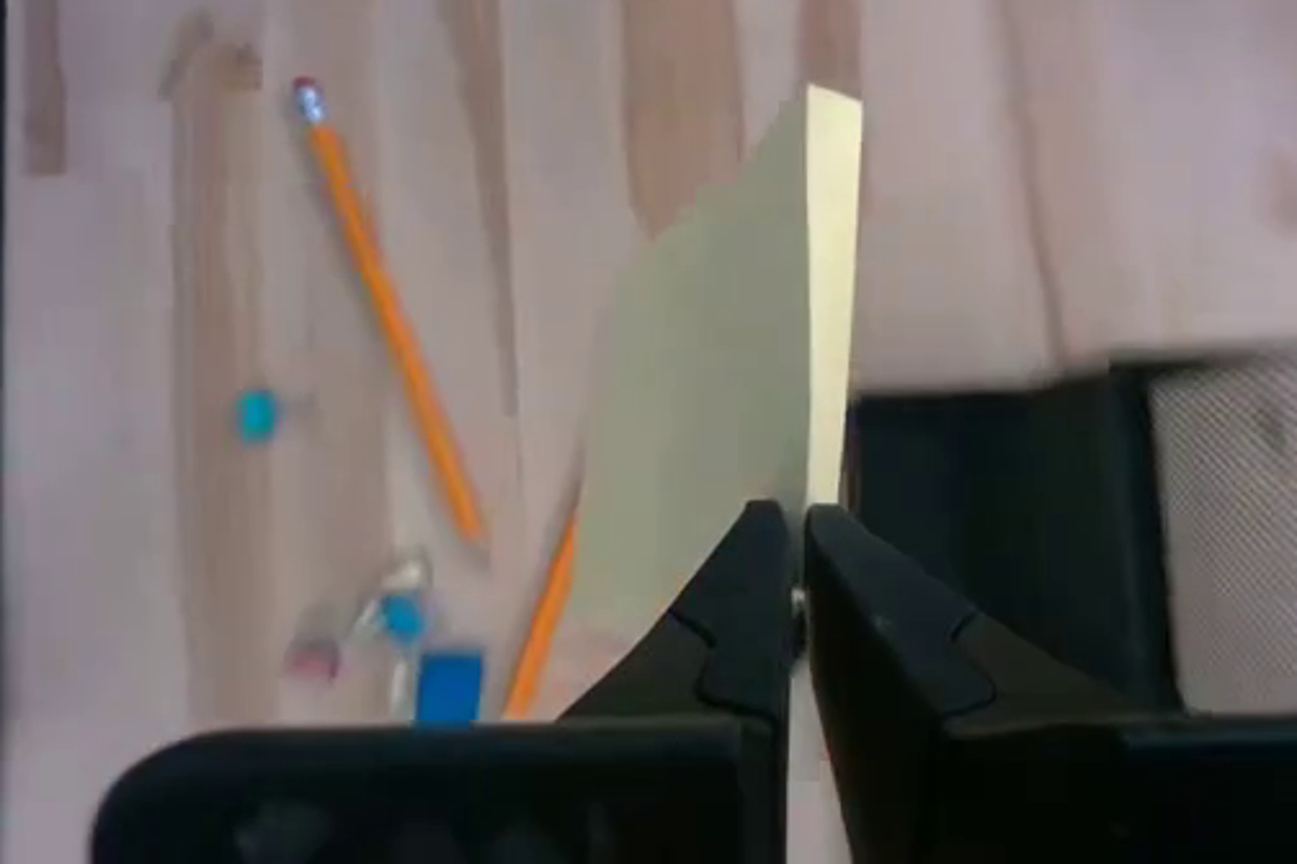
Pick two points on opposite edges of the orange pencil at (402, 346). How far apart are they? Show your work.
Physical span ≈ 18.7 cm
Opposite edges: (300, 77), (479, 550)
Apparent span = sqrt((479 - 300)^2 + (550 - 77)^2) = 506 px
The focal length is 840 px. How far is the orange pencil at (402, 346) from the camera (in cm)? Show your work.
Distance from the camera = focal length * physical span / apparent span = 840 * 18.7 / 506 = 31.0 cm
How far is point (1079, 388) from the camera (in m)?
0.289
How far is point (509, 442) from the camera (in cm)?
29.4
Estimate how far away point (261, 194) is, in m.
0.306
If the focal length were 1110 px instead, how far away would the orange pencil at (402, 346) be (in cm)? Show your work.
Distance from the camera = focal length * physical span / apparent span = 1110 * 18.7 / 506 = 41.0 cm
